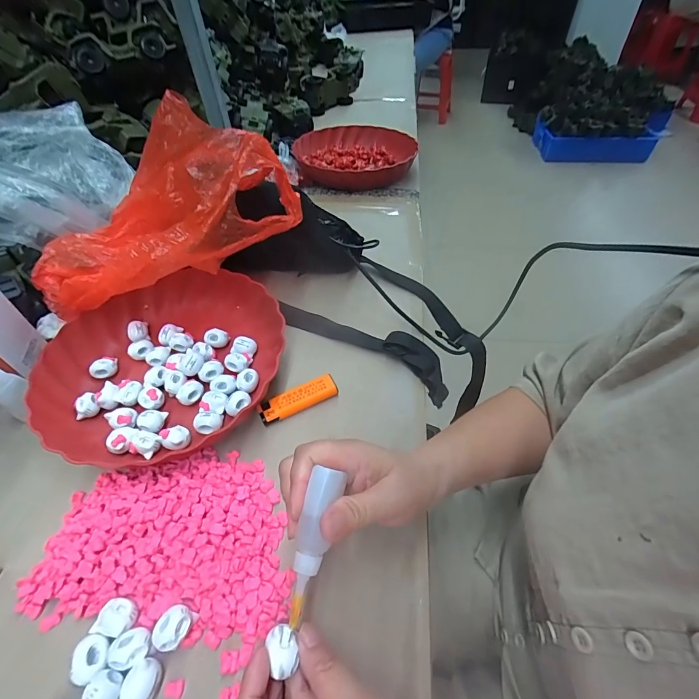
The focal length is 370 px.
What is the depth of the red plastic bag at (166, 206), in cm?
39.6
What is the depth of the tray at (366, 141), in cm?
74.5
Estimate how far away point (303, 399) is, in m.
0.366
